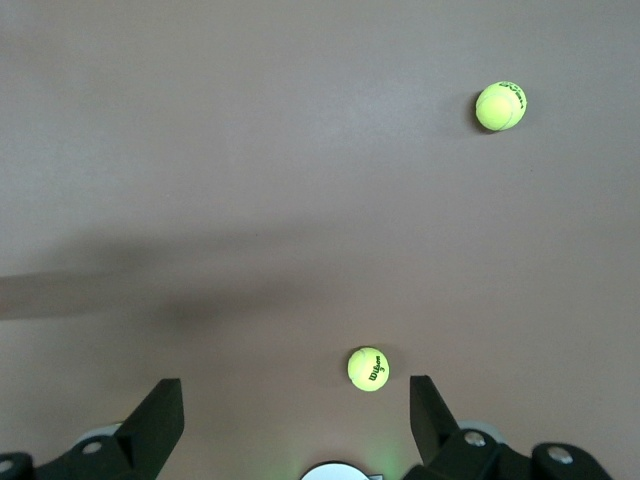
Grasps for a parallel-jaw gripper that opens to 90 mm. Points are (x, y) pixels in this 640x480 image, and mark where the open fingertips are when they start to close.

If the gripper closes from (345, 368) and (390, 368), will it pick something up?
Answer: Yes

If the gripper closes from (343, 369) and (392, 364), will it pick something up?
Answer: Yes

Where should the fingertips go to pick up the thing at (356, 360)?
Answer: [[342, 371], [393, 362]]

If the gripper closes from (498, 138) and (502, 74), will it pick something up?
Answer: Yes

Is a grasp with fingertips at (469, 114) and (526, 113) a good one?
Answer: Yes

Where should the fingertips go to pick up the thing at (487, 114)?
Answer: [[491, 77], [503, 136]]

